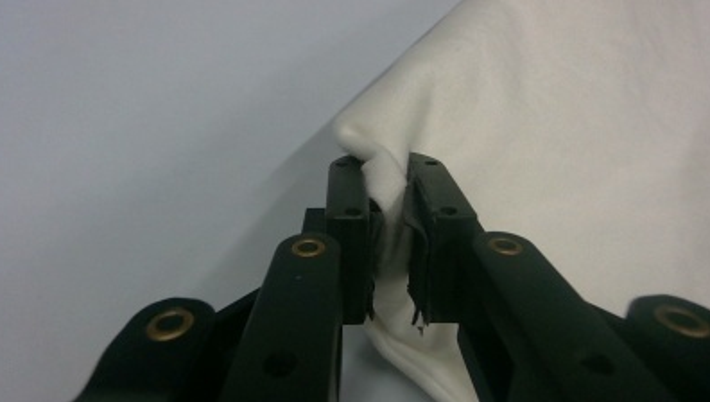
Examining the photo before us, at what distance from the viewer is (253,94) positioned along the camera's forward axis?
0.135m

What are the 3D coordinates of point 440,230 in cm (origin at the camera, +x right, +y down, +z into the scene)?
(1.7, 0.6, 7.7)

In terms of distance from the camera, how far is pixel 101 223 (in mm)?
112

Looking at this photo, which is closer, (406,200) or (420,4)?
(406,200)

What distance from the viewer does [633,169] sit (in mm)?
141

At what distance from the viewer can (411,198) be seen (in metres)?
0.094

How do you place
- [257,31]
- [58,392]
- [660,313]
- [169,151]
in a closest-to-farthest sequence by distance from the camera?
[660,313], [58,392], [169,151], [257,31]

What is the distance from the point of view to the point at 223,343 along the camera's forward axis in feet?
0.211

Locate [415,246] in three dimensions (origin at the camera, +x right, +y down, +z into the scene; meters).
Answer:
(0.014, 0.010, 0.089)

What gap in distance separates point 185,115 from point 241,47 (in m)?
0.034

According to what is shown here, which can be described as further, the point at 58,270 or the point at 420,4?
the point at 420,4

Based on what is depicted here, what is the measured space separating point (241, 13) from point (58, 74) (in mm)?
65

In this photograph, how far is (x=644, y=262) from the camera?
0.403ft

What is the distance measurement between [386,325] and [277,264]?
4.0 centimetres

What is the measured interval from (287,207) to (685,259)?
0.131 m

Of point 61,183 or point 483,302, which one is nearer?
point 483,302

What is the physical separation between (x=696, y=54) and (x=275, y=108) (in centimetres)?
18.7

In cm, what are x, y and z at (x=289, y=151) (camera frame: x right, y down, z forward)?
(-2.1, -1.6, 12.8)

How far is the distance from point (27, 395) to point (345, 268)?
0.280 feet

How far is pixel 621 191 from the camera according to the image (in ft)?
0.442

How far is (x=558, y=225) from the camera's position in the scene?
0.123m

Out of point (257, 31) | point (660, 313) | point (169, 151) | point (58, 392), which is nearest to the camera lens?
point (660, 313)

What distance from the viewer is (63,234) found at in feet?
0.358
